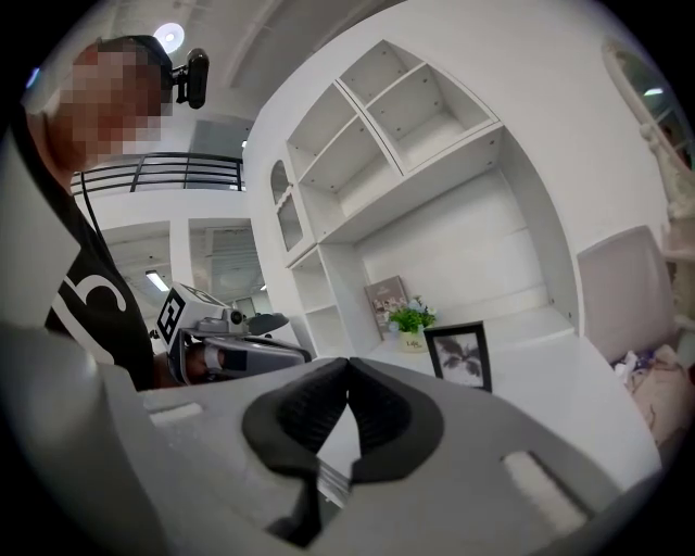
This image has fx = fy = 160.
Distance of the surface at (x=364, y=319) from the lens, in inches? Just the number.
28.8

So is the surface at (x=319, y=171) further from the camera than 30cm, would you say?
yes

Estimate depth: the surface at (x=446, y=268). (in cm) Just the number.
58.3

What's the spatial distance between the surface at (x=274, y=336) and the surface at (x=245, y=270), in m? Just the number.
3.701

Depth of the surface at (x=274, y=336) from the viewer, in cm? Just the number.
106.7

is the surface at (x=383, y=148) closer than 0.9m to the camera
yes

